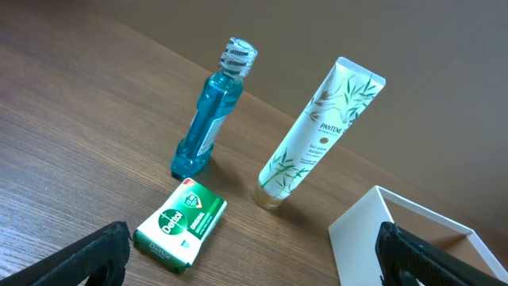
Prompt: Moving the blue mouthwash bottle at (223, 88) toward the white shampoo tube at (352, 86): is that a move to the left or to the right in this view?
Response: Right.

Prompt: If the blue mouthwash bottle at (223, 88) were slid to the green-and-white soap carton at (171, 233), which way would it move in the image, down or up?
Response: Down.

Prompt: If the robot picked up the green-and-white soap carton at (171, 233) and carried it over to the white shampoo tube at (352, 86), would it move up or down in the image?
Response: Up.

Prompt: For the green-and-white soap carton at (171, 233) to end up at the white shampoo tube at (352, 86), does it shift right or left?
Response: Right.

Prompt: The gripper's maximum opening is 4.3 in. Is the green-and-white soap carton at (171, 233) too wide to go between the fingers? (Y/N)
Response: N.

Prompt: In terms of width, is the white shampoo tube at (352, 86) smaller than 0.78 in? (Y/N)
Response: N.

